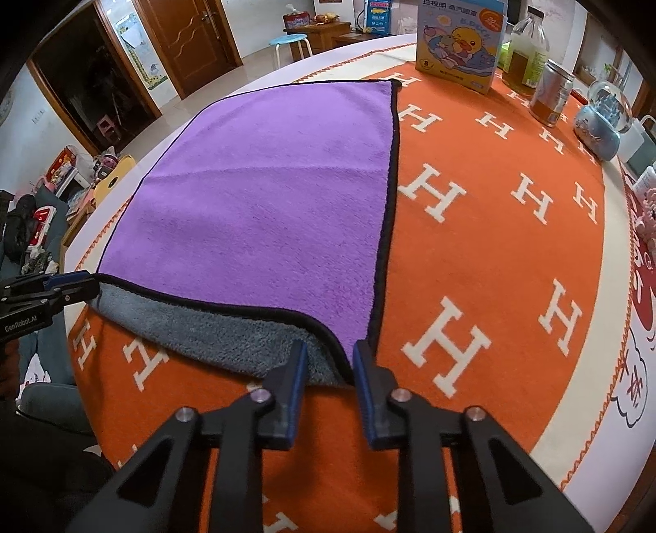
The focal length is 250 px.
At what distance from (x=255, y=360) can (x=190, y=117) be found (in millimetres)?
2628

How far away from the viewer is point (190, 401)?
14.2 cm

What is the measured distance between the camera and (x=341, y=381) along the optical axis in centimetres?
12.5

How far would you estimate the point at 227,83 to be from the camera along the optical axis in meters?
1.939

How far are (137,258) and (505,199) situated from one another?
34.3 centimetres

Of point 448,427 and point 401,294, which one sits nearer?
point 448,427

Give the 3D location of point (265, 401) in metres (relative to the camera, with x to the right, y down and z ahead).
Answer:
(-0.021, 0.039, 0.073)

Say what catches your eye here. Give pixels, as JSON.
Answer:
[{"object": "bottle", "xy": [526, 49]}, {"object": "picture-book box", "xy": [458, 37]}, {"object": "can", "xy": [550, 96]}, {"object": "snow globe", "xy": [598, 122]}]

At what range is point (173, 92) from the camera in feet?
6.216

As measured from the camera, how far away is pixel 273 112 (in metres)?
0.242

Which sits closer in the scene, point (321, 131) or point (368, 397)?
point (368, 397)

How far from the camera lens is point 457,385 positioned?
0.425 feet

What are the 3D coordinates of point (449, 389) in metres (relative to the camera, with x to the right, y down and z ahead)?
(0.072, 0.065, 0.129)

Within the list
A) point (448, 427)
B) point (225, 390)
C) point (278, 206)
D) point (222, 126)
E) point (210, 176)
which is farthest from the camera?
point (222, 126)

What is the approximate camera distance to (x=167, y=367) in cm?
15.2

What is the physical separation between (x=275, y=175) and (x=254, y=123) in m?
0.107

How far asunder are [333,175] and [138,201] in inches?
8.93

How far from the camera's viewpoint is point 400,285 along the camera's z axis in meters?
0.157
